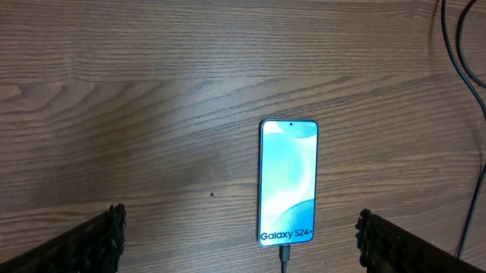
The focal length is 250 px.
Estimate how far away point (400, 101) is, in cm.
35.0
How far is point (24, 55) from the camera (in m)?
0.236
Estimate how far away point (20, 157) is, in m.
0.241
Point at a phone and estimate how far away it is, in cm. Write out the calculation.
Location: (289, 136)
Edges: (286, 244), (289, 120)
Span in pixels = √((289 - 286)² + (244 - 120)²) = 124 px
True span ≈ 15.7 cm
Distance = focal length · true span / span in pixels = 250 · 15.7 / 124 = 31.7 cm
